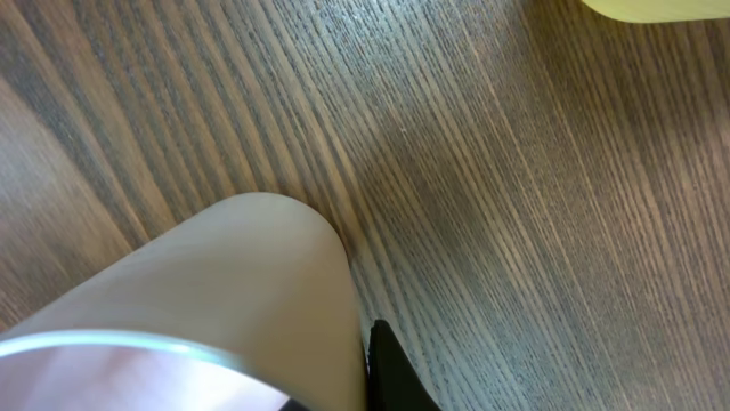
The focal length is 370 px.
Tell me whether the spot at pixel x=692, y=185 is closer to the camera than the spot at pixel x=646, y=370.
Yes.
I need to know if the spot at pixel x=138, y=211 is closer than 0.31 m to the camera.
Yes.
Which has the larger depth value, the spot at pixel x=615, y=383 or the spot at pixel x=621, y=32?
The spot at pixel x=615, y=383.
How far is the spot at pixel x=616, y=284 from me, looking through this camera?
Approx. 0.134 m.
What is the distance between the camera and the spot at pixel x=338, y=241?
Approx. 0.133 m.
